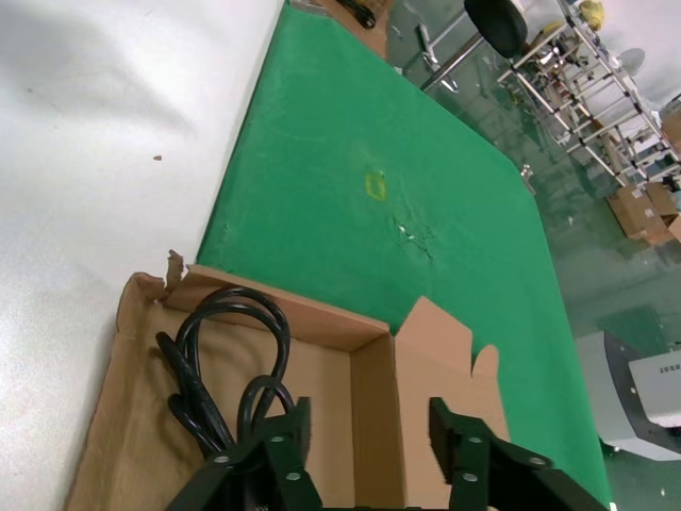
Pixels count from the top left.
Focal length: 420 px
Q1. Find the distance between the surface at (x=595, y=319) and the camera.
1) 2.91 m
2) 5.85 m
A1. 1)

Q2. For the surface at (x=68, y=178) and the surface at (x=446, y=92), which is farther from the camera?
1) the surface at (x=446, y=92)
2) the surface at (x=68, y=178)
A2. 1)

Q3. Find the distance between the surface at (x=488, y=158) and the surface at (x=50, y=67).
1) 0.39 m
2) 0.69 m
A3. 2)

